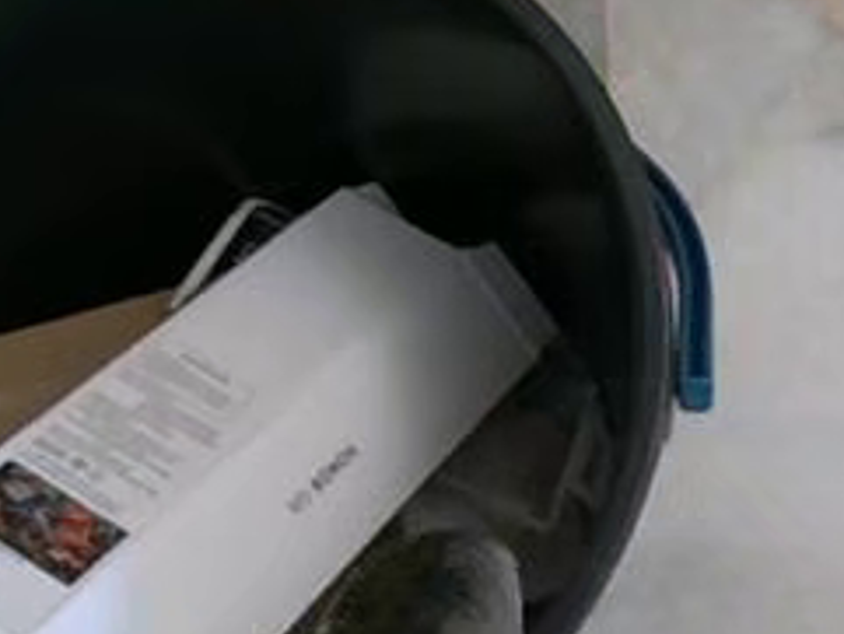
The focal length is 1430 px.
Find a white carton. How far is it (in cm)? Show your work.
Pixel: (141, 544)
Endpoints: (92, 379), (285, 624)
Apparent span = √((285 - 92)² + (624 - 379)²) = 312 px
Actual span ≈ 11.0 cm
Depth = focal length × actual span / apparent span = 1430 × 11.0 / 312 = 50.4 cm
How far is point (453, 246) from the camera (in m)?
0.59
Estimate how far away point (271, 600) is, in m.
0.50
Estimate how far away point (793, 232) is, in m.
0.69
